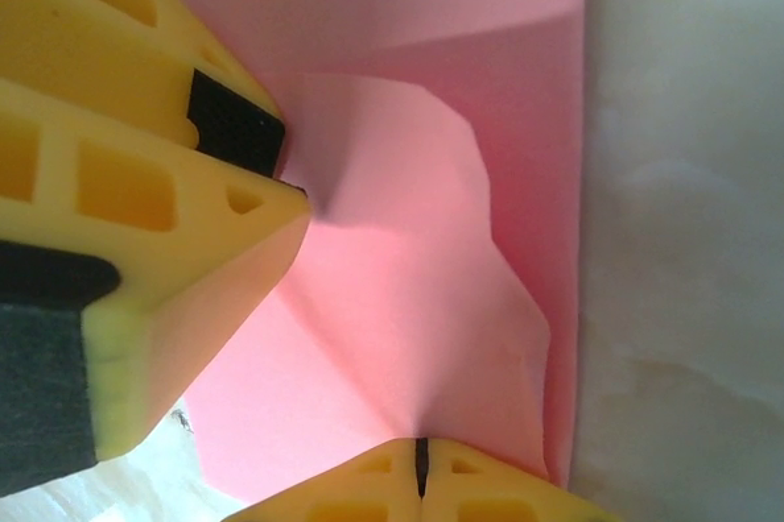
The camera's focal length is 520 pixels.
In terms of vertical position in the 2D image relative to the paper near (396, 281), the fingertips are further down.
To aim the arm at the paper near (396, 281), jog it 0.00 m left and 0.03 m up.
